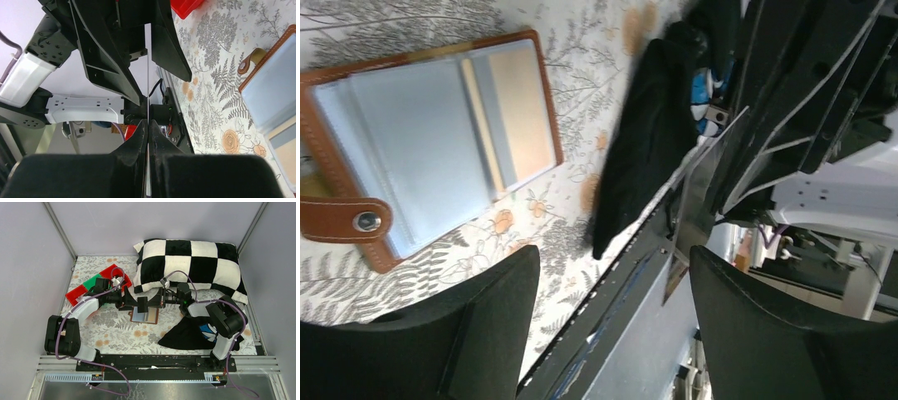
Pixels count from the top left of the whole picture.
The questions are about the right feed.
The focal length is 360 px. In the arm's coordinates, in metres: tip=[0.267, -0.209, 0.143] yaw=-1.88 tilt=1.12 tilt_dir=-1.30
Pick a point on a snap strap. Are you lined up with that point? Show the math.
Snap strap: pixel (338, 218)
Spot straight below the gripper: (438, 199)
Gap right in the picture ≈ -0.052 m
Gap up in the picture ≈ 0.009 m, after correcting for the viewing angle (in raw pixels, the point is below the landing spot)
Picture right, in the arm's axes = (cos(yaw), sin(yaw)) = (cos(-1.88), sin(-1.88)) = (-0.304, -0.953)
Picture up, in the arm's axes = (-sin(yaw), cos(yaw)) = (0.953, -0.304)
Move = gap right × picture right + gap up × picture up = -0.052 × (-0.304, -0.953) + 0.009 × (0.953, -0.304) = (0.024, 0.047) m
New position = tip + move = (0.267, -0.209) + (0.024, 0.047) = (0.291, -0.162) m
Distance to move = √(0.024² + 0.047²) = 0.053 m
Lined up (within 0.02 m)? 0.053 ≥ 0.02, so no
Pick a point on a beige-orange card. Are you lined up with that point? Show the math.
Beige-orange card: pixel (520, 109)
Spot straight below the gripper: (438, 199)
Gap right in the picture ≈ 0.069 m
Gap up in the picture ≈ 0.045 m
Picture right, in the arm's axes = (cos(yaw), sin(yaw)) = (cos(-1.88), sin(-1.88)) = (-0.304, -0.953)
Picture up, in the arm's axes = (-sin(yaw), cos(yaw)) = (0.953, -0.304)
Move = gap right × picture right + gap up × picture up = 0.069 × (-0.304, -0.953) + 0.045 × (0.953, -0.304) = (0.022, -0.079) m
New position = tip + move = (0.267, -0.209) + (0.022, -0.079) = (0.289, -0.288) m
Distance to move = √(0.022² + (-0.079)²) = 0.082 m
Lined up (within 0.02 m)? 0.082 ≥ 0.02, so no
